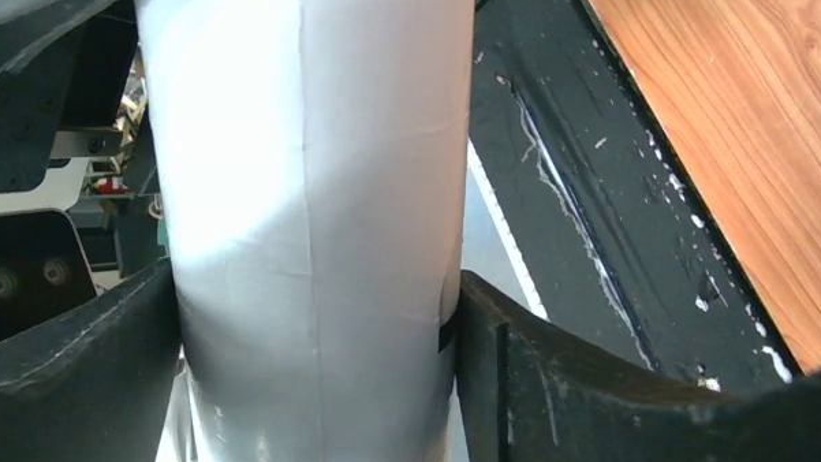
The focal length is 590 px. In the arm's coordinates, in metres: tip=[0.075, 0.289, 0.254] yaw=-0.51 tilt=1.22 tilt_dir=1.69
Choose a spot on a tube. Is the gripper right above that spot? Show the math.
Tube: pixel (308, 25)
Where the gripper would land: (765, 233)
Offset right in the image ≈ 0.055 m, after correcting for the viewing angle (in raw pixels, the point is left of the landing spot)
Offset up in the image ≈ 0.045 m
Image right, in the arm's axes = (cos(yaw), sin(yaw)) = (cos(-0.51), sin(-0.51)) = (0.873, -0.488)
Image up, in the arm's axes = (-sin(yaw), cos(yaw)) = (0.488, 0.873)
Move = offset right × image right + offset up × image up = 0.055 × (0.873, -0.488) + 0.045 × (0.488, 0.873) = (0.070, 0.012) m
Goal = tip + move = (0.075, 0.289) + (0.070, 0.012) = (0.145, 0.301) m
Length of the move = √(0.070² + 0.012²) = 0.071 m
Lined up (within 0.02 m)? 0.071 ≥ 0.02, so no
